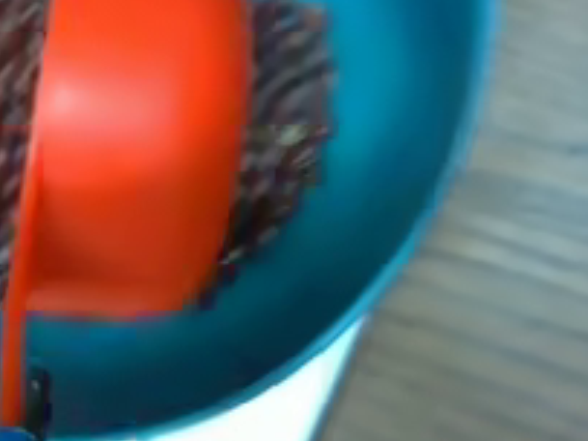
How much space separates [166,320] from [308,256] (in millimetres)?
39

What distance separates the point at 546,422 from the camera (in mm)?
262

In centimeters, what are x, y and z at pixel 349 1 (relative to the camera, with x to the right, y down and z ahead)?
(1.2, -5.0, 22.4)

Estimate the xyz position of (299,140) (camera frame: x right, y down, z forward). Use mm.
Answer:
(0, -18, 225)

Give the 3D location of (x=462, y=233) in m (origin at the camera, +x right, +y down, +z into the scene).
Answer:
(0.041, 0.003, 0.266)

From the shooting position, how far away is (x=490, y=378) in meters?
0.264

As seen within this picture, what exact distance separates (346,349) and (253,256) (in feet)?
0.124

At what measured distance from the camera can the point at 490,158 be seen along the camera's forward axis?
0.872ft

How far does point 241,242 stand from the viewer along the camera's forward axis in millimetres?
228

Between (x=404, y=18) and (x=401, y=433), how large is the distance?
0.371 ft

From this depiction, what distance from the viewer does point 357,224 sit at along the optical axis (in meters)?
0.206

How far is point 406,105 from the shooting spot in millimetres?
205

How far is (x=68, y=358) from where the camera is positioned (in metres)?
0.218

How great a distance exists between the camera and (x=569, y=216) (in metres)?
0.263

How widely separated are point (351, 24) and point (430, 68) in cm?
3.5

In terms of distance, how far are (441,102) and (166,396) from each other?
75 mm

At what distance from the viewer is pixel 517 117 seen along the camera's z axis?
265 millimetres
